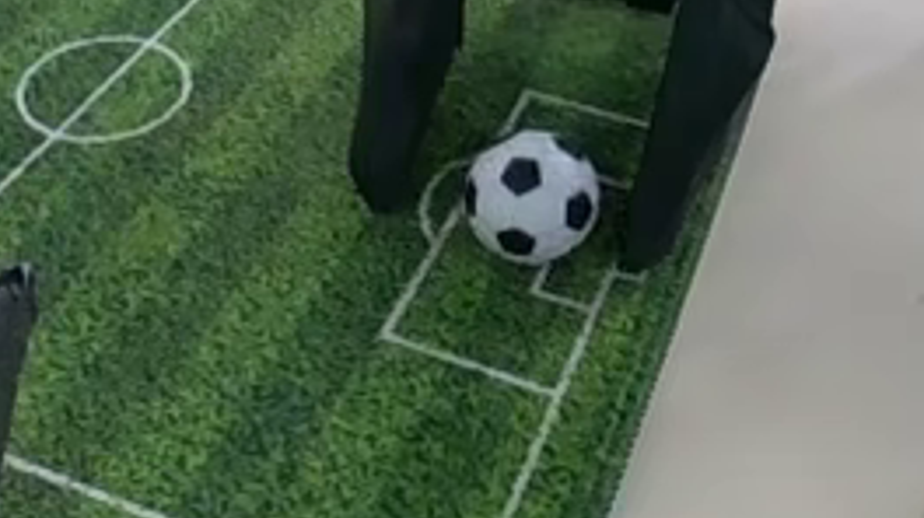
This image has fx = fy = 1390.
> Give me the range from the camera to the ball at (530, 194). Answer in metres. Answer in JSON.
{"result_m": 0.229}
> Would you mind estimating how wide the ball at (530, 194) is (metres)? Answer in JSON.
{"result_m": 0.021}
